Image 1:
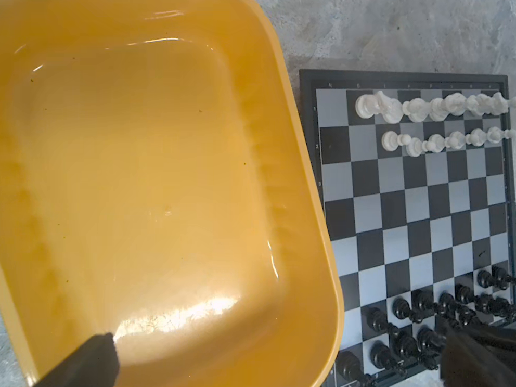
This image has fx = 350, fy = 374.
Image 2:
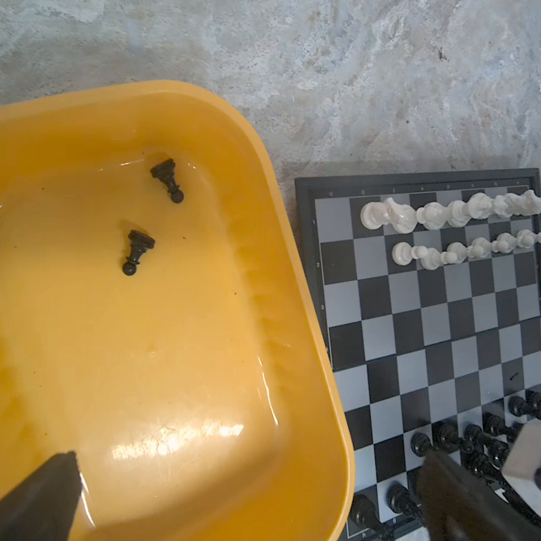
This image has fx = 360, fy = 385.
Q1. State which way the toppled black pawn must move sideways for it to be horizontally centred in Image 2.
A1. Right.

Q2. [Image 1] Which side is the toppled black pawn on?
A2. Right.

